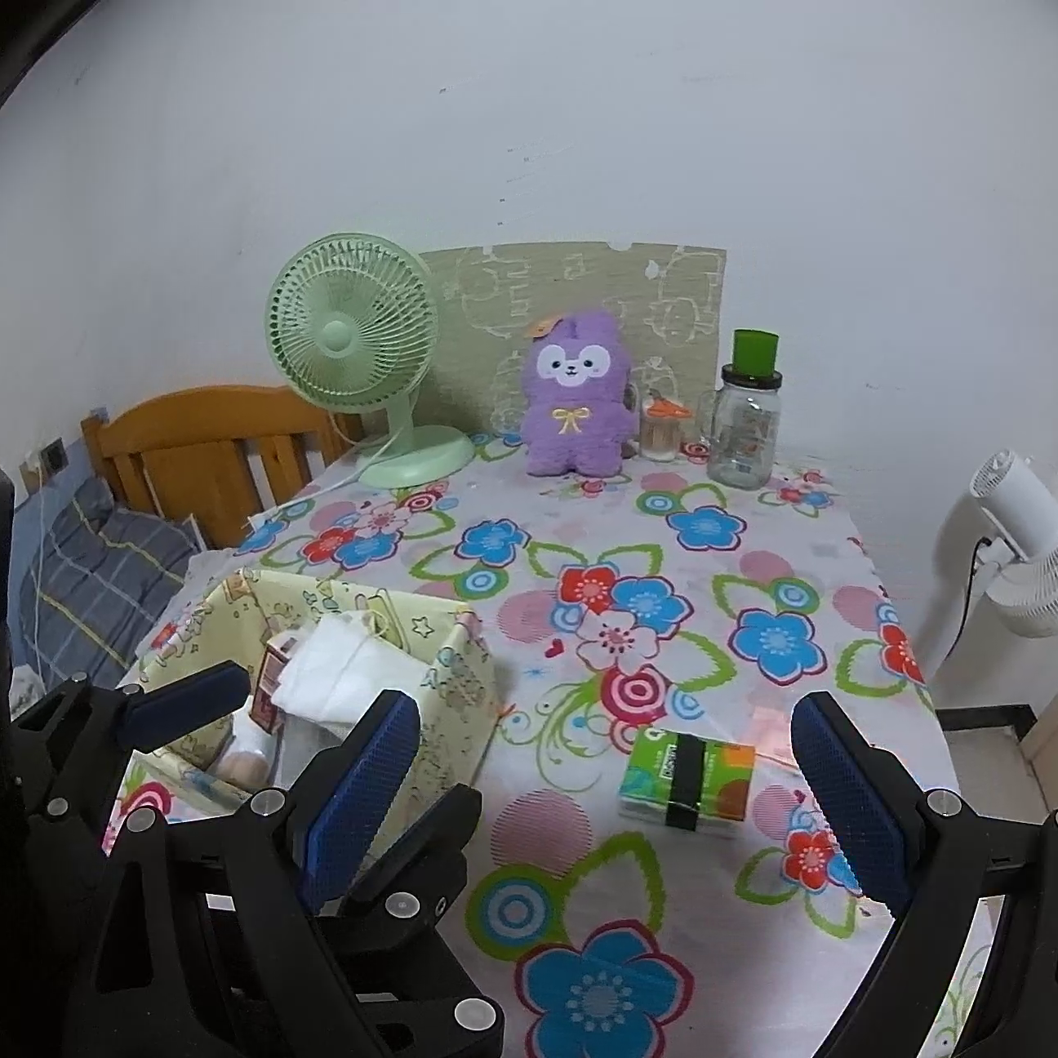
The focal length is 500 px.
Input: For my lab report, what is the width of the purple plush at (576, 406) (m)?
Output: Approximately 0.128 meters.
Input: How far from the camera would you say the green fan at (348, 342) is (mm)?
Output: Close to 446 millimeters.
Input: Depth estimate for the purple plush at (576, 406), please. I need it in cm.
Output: Roughly 57.8 centimeters.
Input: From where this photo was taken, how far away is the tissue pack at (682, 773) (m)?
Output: Close to 0.262 meters.
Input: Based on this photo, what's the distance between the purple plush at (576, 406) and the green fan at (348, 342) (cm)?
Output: It comes to 27.6 centimeters.
